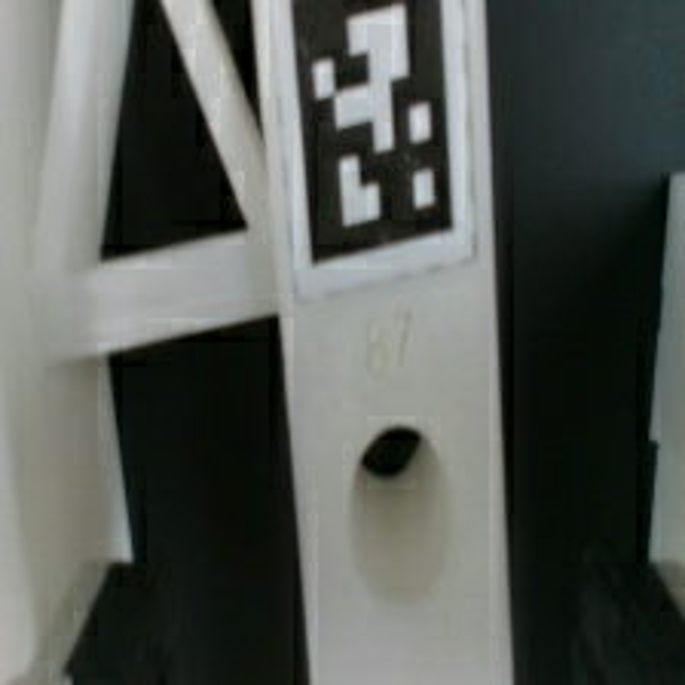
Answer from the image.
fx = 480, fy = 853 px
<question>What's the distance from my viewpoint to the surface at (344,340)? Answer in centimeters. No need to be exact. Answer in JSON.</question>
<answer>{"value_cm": 7}</answer>
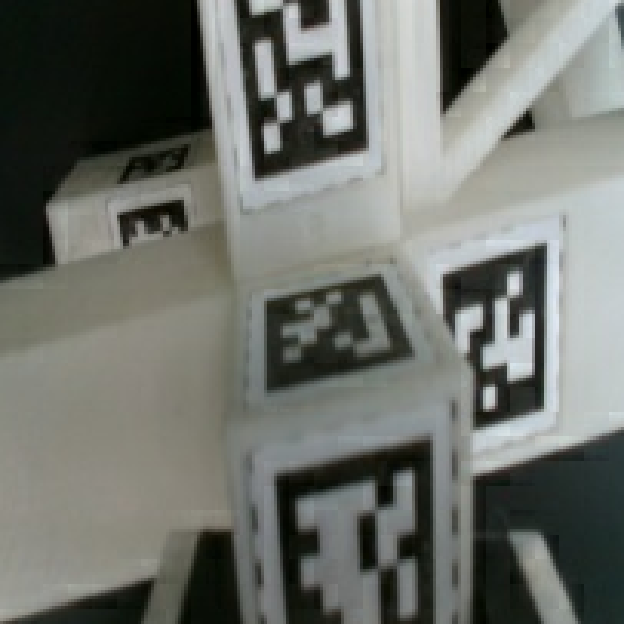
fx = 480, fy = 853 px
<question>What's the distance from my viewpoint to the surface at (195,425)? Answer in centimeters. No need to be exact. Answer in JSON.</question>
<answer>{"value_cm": 9}</answer>
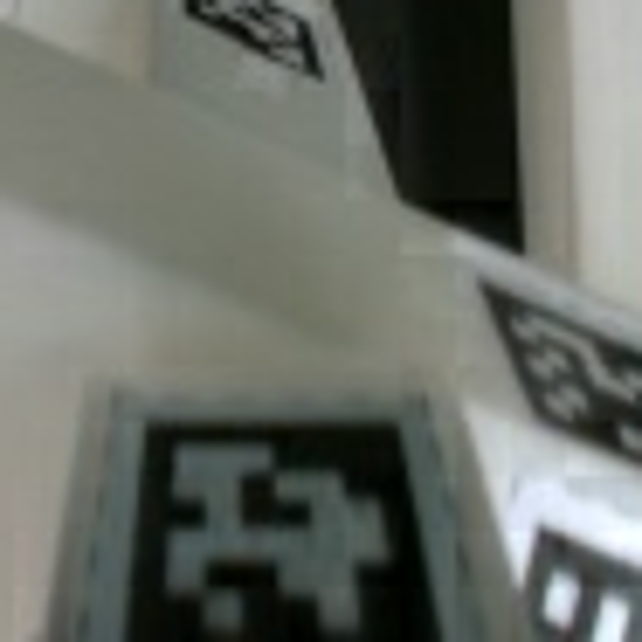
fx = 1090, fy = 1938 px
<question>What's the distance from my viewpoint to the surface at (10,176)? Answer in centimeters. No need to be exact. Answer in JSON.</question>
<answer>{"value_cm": 9}</answer>
